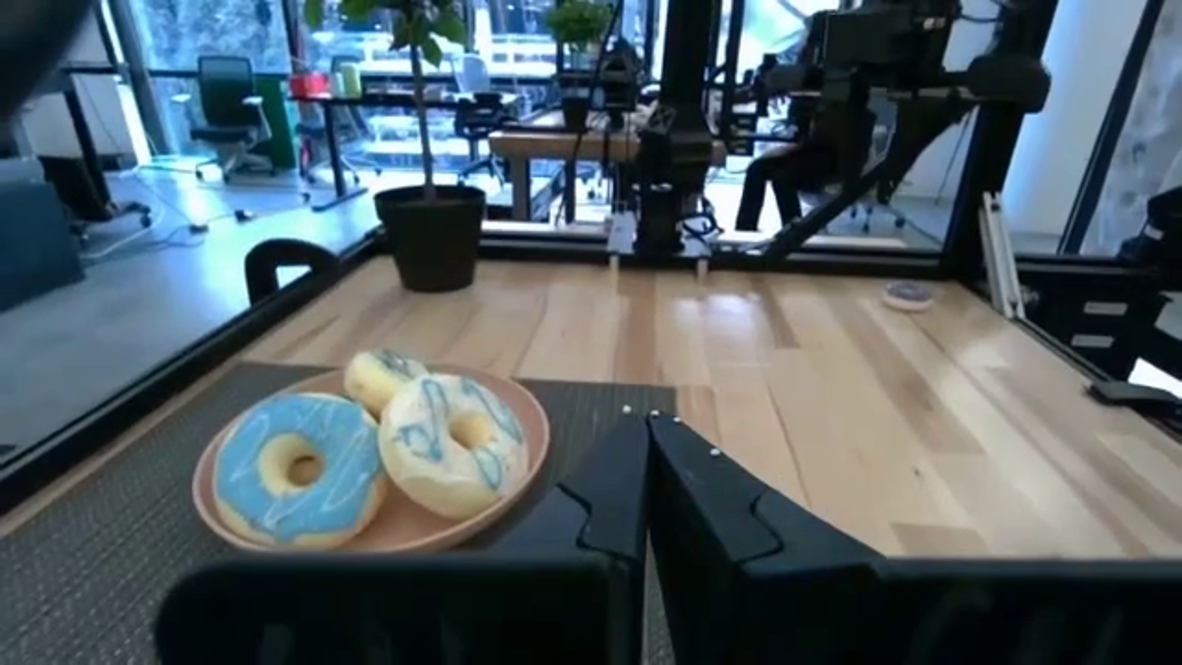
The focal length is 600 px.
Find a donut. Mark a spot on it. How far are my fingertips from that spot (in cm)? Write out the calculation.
Where the fingertips would meet: at (651, 443), depth ≈ 11.0 cm
Donut: at (301, 481), depth ≈ 30.2 cm
Ahead = object depth − fingertip depth = 30.2 − 11.0 = 19.2 cm
Right of the fingertips ≈ -16.0 cm
Down from the fingertips ≈ 5.3 cm
Total distance = √(ahead² + right² + down²) = √(19.2² + (-16.0)² + 5.3²) = 25.5 cm
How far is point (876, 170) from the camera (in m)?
0.48
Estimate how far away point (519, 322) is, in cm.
57.5
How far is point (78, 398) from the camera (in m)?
2.02
